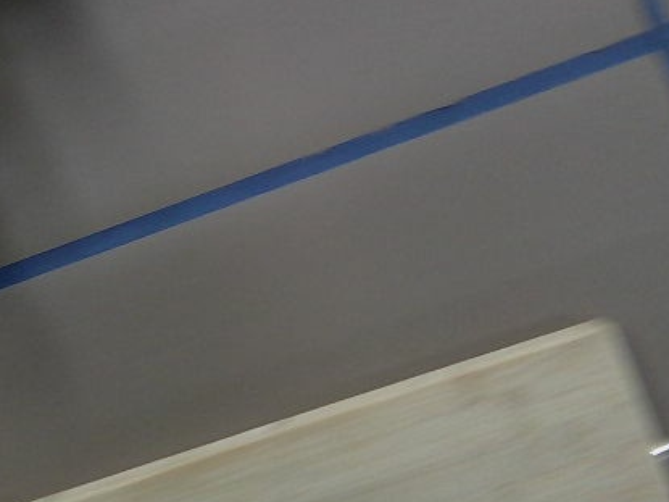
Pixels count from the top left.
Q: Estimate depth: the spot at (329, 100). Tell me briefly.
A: The spot at (329, 100) sits about 337 mm away.
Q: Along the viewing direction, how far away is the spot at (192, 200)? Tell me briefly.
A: Roughly 338 mm from the viewpoint.
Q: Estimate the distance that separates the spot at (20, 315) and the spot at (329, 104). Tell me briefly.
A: Around 174 mm.
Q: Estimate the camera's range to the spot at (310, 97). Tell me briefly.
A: Looks like 337 mm.
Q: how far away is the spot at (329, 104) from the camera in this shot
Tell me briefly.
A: It's 337 mm away.
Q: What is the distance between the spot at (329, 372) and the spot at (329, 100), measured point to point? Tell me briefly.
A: Roughly 123 mm.
